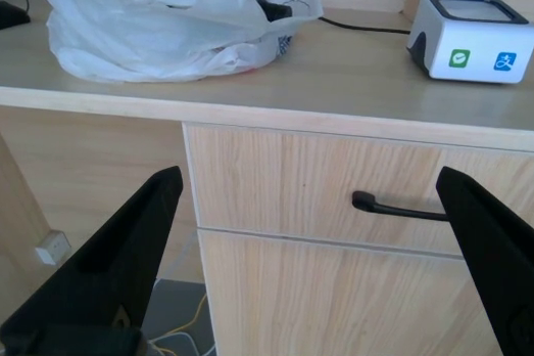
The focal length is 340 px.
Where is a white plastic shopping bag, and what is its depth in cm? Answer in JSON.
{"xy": [120, 40], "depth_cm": 27.8}
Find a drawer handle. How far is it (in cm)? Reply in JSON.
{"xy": [363, 199], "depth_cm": 32.2}
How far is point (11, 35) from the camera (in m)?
0.406
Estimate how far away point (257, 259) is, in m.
0.409
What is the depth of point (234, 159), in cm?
31.8
